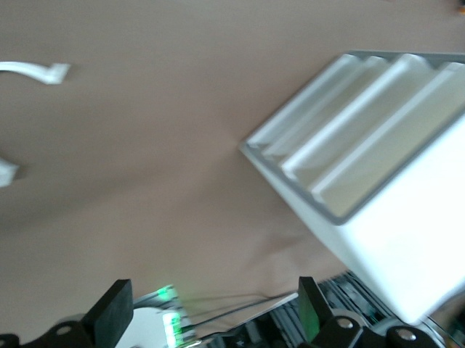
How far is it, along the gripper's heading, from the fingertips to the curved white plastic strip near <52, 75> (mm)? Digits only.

226

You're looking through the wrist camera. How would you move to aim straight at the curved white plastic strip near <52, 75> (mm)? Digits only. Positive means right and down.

-234, -179

